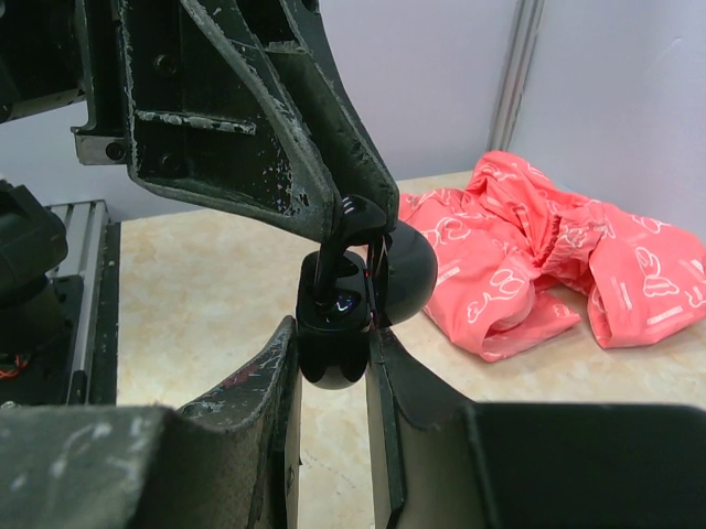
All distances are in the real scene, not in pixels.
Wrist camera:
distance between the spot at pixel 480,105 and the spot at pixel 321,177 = 82 centimeters
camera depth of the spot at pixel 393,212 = 12 centimeters
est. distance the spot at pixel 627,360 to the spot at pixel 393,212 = 43 centimeters
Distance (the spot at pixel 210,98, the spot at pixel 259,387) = 9 centimeters
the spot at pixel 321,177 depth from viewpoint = 10 centimeters
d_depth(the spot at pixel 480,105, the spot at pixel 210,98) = 70 centimeters
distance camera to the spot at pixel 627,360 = 43 centimeters
